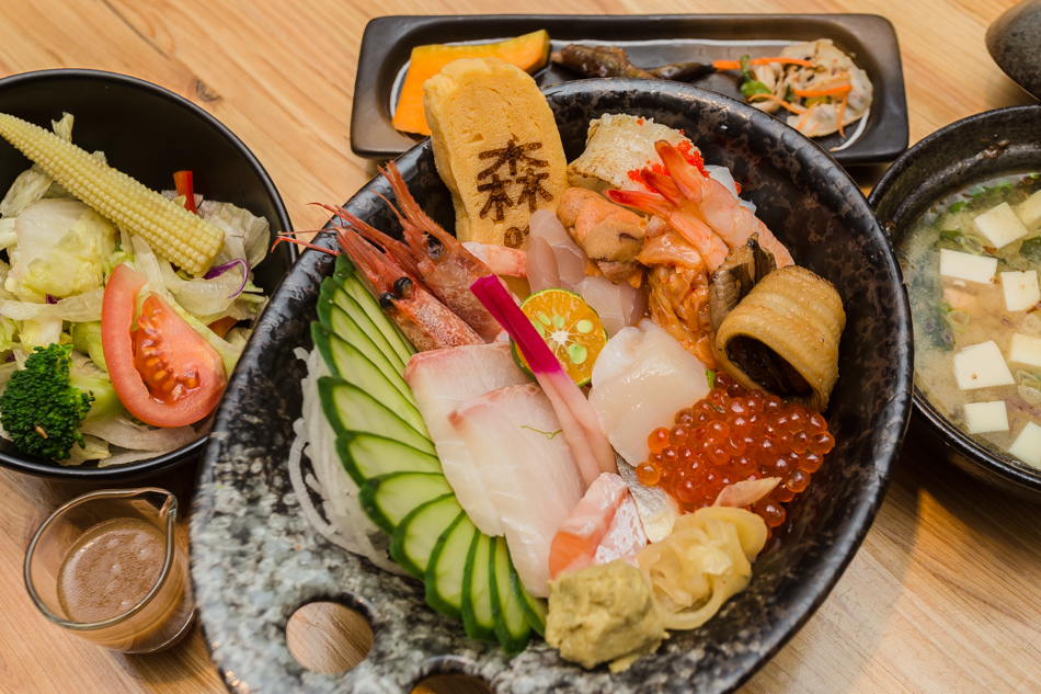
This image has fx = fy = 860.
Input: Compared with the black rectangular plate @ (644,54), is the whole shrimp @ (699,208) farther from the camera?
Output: No
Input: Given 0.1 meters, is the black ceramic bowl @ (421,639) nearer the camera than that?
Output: No
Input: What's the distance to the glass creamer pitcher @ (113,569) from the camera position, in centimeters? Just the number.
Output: 26.5
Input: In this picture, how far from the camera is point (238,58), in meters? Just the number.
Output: 0.359
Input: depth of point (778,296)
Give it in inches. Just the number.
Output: 8.8
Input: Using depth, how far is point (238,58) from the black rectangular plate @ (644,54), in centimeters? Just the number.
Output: 16.9
